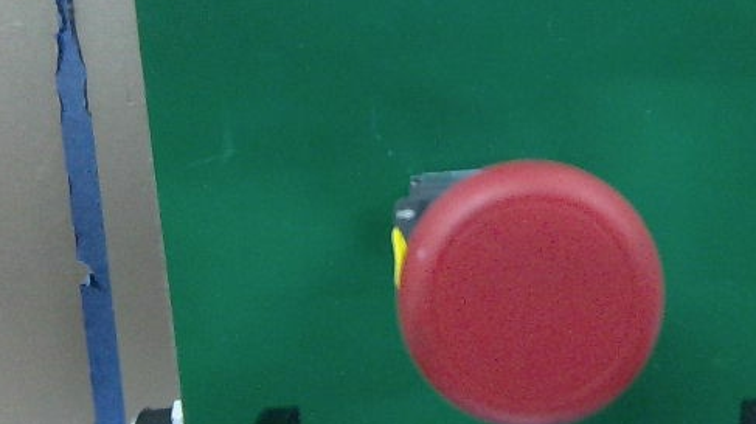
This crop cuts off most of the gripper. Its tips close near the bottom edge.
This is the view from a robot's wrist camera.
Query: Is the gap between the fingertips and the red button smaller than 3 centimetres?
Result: no
